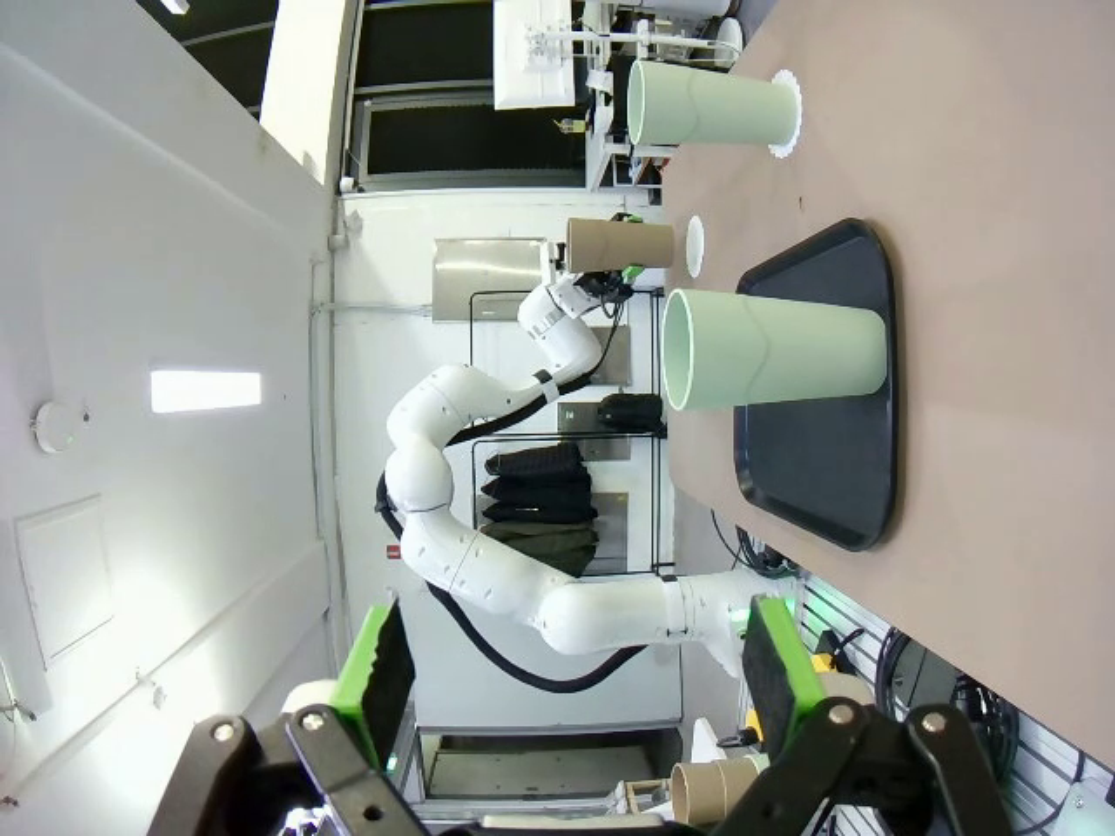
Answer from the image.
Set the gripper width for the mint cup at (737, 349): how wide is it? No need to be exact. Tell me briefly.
Probably around 7 cm.
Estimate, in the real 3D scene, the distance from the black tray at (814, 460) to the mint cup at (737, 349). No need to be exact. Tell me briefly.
Straight line: 21 cm.
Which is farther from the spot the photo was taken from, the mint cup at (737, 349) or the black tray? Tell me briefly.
The black tray is the more distant one.
